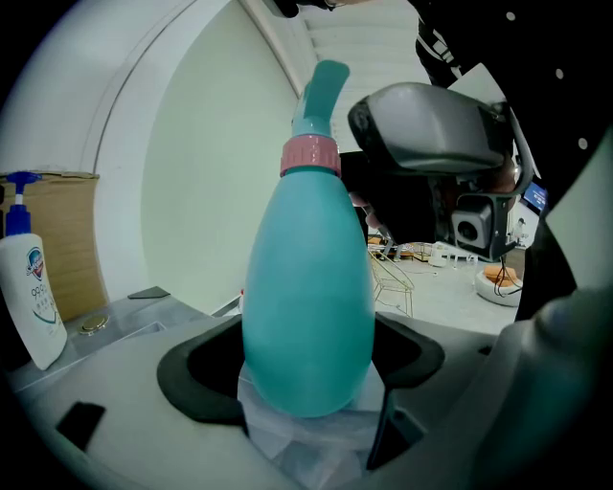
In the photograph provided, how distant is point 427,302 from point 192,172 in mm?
2731

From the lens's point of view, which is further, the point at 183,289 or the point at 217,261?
the point at 217,261

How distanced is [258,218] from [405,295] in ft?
7.39

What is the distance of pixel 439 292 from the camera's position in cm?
186.1

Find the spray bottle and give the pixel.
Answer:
(308, 278)

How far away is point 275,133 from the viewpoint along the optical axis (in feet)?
3.24

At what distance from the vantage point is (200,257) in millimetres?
510

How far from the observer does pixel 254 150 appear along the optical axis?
776mm

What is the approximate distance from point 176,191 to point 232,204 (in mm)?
288

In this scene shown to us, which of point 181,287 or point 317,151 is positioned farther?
point 181,287

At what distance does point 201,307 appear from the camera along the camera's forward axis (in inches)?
19.95

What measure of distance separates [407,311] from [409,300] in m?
0.29

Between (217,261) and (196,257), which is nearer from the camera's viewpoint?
(196,257)

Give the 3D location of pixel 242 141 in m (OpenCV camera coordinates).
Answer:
(-0.359, -0.568, 0.666)

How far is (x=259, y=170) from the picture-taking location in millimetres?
851

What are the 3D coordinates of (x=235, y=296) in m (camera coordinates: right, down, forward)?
(-0.389, 0.287, 0.706)

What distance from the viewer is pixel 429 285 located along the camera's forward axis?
6.852 ft

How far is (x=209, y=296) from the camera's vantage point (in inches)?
21.60
